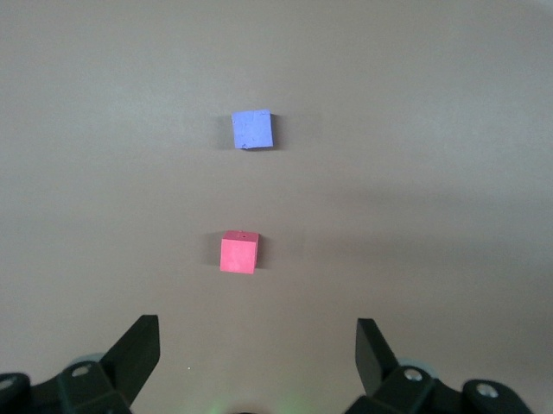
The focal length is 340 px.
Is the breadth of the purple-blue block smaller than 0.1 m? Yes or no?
Yes.
